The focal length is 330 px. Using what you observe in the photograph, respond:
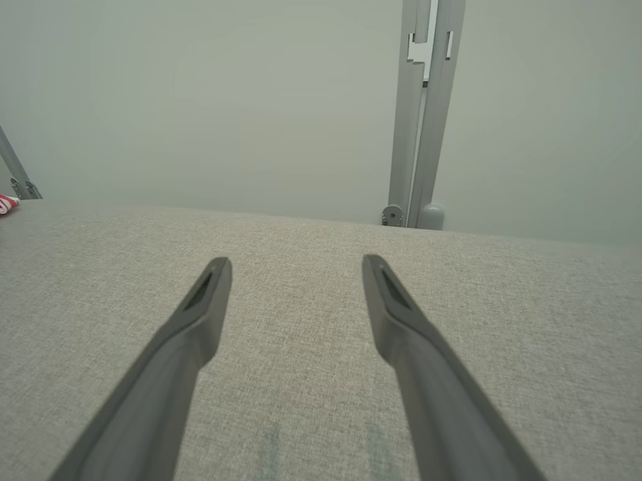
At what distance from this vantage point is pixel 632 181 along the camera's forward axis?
505 mm

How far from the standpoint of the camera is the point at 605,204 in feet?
1.744

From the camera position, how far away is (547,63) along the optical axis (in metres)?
0.451

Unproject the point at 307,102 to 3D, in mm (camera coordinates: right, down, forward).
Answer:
(-22, -228, 543)

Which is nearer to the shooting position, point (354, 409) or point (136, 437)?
point (136, 437)

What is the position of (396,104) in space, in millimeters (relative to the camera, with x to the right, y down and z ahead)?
(114, -208, 517)

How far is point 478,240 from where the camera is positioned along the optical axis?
1.028 ft

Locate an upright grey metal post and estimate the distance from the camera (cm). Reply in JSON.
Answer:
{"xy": [434, 116], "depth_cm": 51.9}

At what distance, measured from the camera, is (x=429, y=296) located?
237mm

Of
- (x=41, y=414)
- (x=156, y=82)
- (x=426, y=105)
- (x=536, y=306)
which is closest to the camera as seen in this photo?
(x=41, y=414)

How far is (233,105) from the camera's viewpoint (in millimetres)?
573

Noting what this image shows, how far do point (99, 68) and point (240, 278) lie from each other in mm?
617

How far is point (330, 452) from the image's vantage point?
0.497 ft

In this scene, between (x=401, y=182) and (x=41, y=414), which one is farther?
(x=401, y=182)

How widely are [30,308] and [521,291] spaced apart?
1.197 ft

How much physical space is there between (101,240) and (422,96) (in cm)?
47.4

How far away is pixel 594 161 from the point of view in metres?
0.503

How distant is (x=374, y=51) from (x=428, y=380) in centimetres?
51.2
